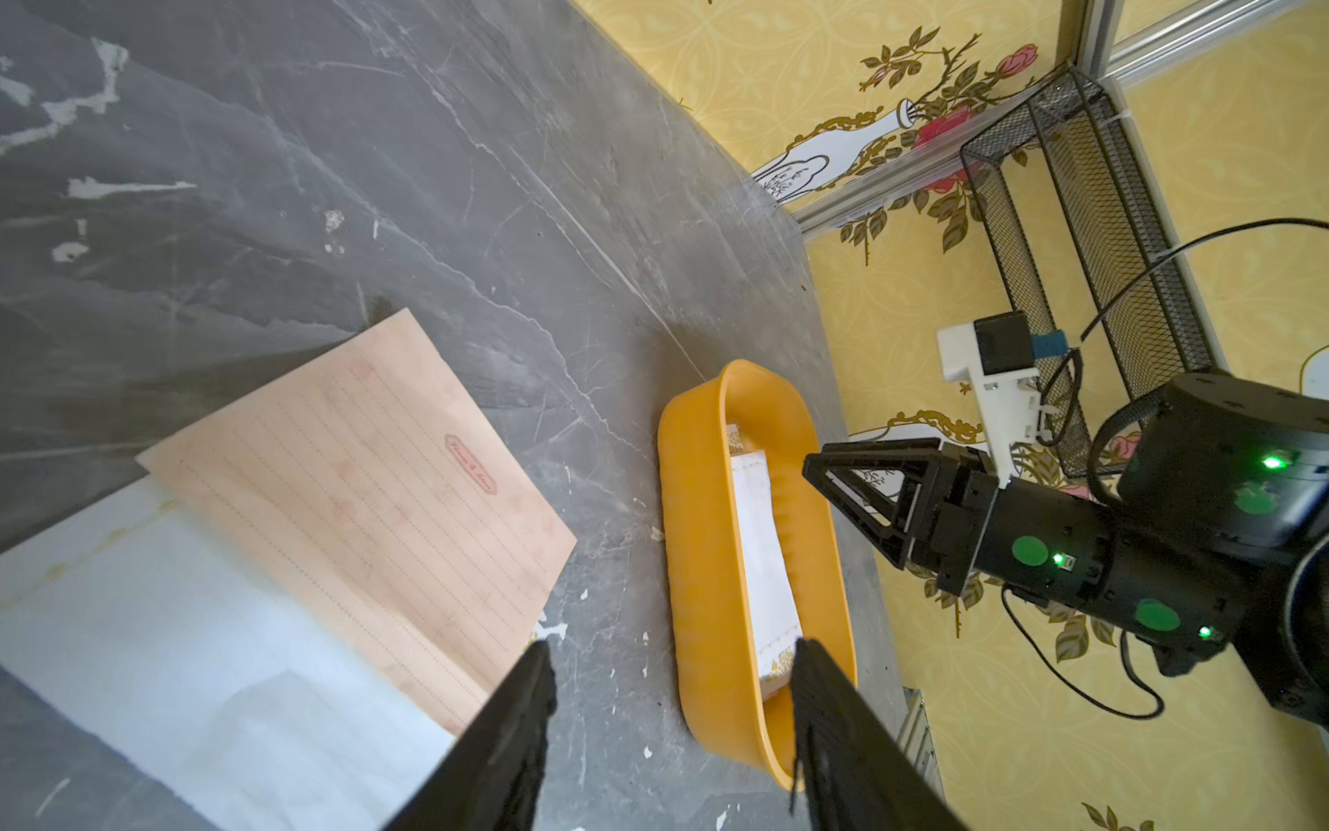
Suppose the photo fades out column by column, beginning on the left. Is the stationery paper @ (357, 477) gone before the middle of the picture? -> yes
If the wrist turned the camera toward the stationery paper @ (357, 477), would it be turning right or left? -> left
